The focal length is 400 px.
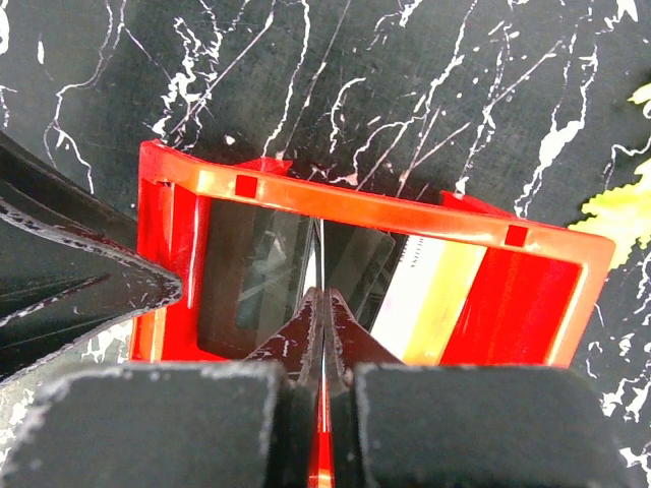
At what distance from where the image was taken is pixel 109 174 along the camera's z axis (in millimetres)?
209

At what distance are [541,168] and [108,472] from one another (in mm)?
228

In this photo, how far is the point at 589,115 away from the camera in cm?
20.3

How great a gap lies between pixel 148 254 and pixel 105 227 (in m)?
0.022

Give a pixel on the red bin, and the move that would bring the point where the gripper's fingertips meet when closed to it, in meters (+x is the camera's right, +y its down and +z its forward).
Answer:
[407, 208], offset (0.027, -0.032, -0.019)

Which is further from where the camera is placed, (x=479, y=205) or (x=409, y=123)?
(x=409, y=123)

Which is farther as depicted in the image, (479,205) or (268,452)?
(479,205)

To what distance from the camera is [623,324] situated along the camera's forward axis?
0.226 m

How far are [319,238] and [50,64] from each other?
0.161 metres

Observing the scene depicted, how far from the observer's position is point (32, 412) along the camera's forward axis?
0.033 metres

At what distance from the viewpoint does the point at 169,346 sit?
184 millimetres

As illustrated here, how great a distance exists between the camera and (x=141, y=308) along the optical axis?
15.8cm

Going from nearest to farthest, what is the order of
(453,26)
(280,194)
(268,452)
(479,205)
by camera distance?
(268,452) < (280,194) < (479,205) < (453,26)

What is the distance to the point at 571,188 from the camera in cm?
21.0

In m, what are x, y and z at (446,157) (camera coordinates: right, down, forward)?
(0.061, -0.048, 0.207)

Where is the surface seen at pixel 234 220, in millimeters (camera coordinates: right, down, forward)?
(-50, -15, 210)

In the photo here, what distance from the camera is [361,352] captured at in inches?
3.42

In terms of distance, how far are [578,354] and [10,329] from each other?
0.270m
